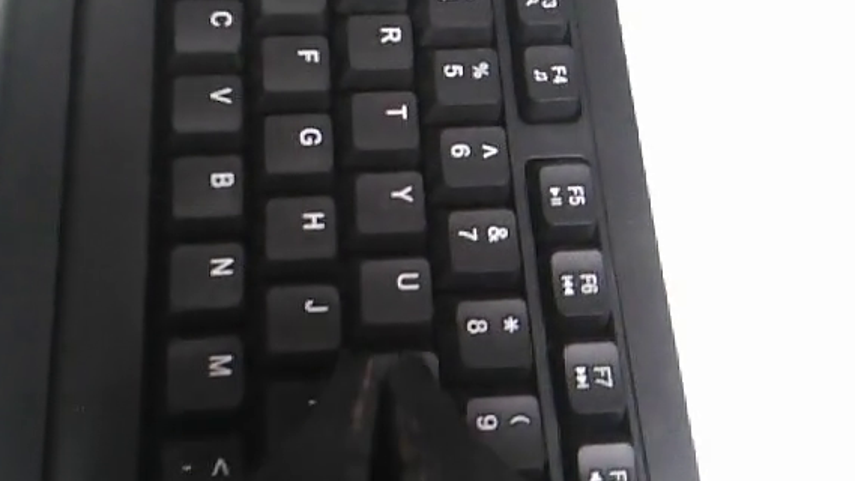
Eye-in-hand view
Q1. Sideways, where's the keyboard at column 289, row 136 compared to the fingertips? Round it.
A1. 2 cm left

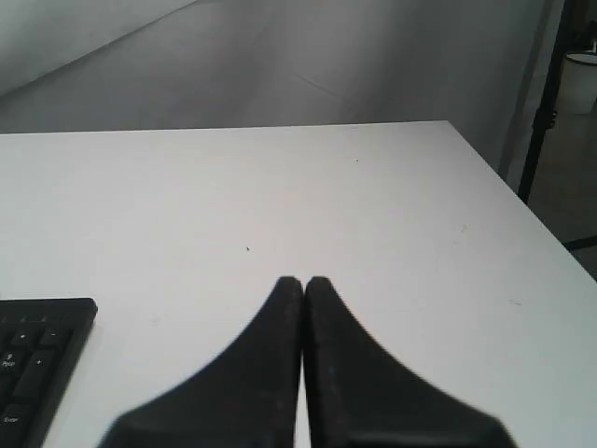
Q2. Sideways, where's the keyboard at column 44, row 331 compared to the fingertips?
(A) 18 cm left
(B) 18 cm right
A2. (A) 18 cm left

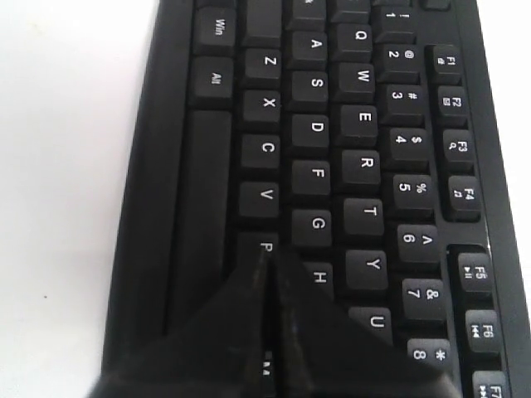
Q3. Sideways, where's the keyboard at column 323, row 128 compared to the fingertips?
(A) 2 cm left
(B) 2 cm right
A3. (B) 2 cm right

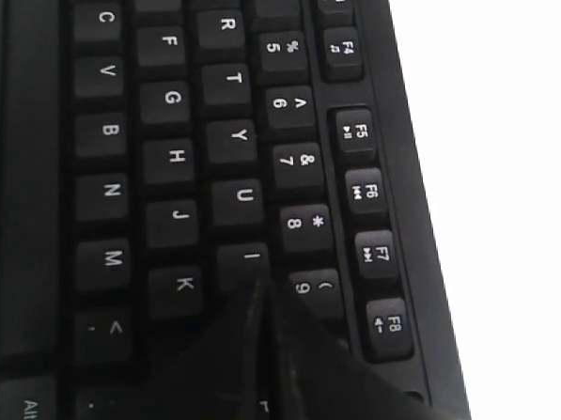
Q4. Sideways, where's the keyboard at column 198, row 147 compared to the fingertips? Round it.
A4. 2 cm left

